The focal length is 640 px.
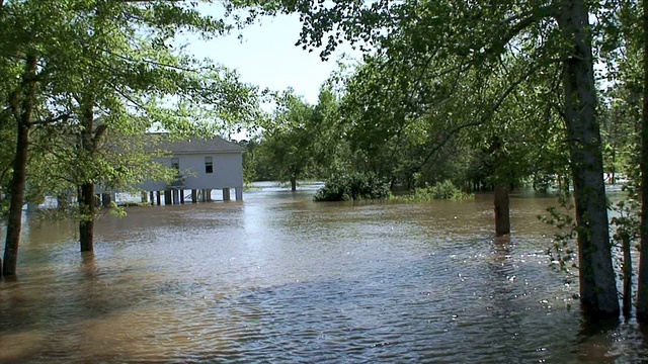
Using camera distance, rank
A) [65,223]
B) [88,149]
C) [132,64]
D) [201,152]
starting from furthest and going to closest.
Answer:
1. [201,152]
2. [65,223]
3. [88,149]
4. [132,64]

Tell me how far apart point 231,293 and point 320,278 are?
2.08 metres

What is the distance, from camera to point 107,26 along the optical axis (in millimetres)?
10469

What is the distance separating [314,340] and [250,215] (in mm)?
26498

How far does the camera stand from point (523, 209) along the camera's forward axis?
29562mm

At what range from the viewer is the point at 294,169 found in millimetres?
75750

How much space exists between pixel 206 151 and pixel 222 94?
41.1 metres

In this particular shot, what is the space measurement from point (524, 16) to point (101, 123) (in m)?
14.2

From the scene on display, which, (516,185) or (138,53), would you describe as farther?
(138,53)

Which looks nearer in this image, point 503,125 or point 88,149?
point 503,125

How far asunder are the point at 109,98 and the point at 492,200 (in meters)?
30.7

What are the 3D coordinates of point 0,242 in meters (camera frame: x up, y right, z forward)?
(-2.31, -12.40, 24.44)

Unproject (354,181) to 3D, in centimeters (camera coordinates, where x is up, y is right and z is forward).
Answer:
(4, 228, 4697)

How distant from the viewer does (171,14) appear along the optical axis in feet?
37.9

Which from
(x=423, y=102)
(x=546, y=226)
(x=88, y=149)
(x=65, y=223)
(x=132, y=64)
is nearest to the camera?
(x=423, y=102)

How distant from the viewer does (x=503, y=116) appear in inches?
361

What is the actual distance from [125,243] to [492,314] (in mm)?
16373

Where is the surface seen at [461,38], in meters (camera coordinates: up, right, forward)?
(1.55, 1.49, 6.90)

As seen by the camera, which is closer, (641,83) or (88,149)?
(641,83)

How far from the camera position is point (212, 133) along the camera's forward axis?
14.9m

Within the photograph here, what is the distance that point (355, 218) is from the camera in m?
29.2

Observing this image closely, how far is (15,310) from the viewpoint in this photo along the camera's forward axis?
445 inches

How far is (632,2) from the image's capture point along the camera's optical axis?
6.70 metres
